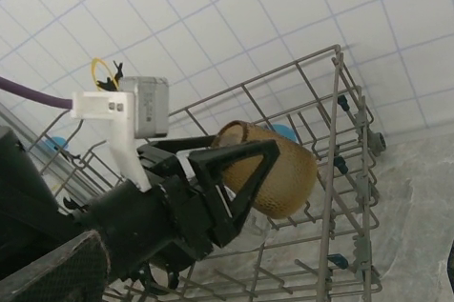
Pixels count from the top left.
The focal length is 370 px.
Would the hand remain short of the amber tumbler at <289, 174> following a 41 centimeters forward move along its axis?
No.
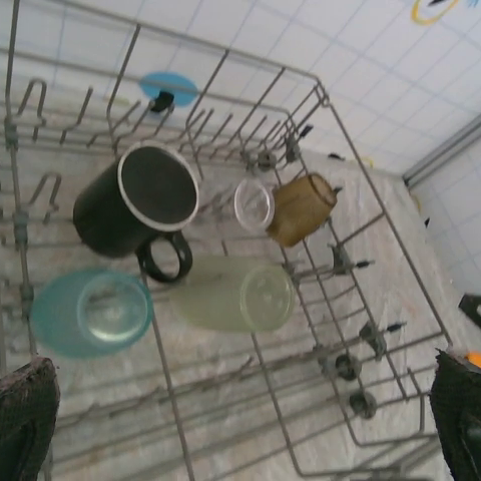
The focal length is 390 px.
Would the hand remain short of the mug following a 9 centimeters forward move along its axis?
Yes.
